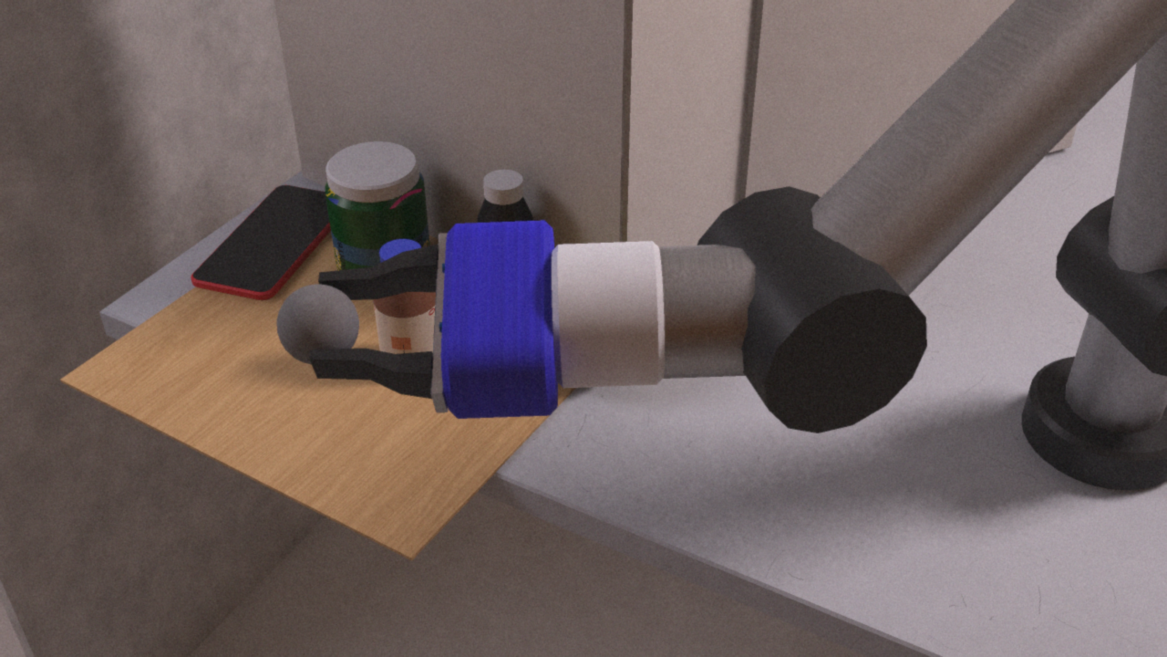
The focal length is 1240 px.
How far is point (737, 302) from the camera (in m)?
0.576
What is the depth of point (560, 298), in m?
0.574
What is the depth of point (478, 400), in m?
0.578
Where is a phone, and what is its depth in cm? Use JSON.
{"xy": [267, 245], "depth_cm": 105.9}
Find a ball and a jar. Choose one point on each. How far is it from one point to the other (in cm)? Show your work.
Ball: at (316, 321), depth ≈ 59.1 cm
Jar: at (374, 202), depth ≈ 96.9 cm
Gap in the image plane ≈ 10.2 cm
Depth gap = 96.9 − 59.1 = 37.8 cm
Straight-line distance = √(gap in the image plane² + depth gap²) = √(10.2² + 37.8²) = 39.2 cm
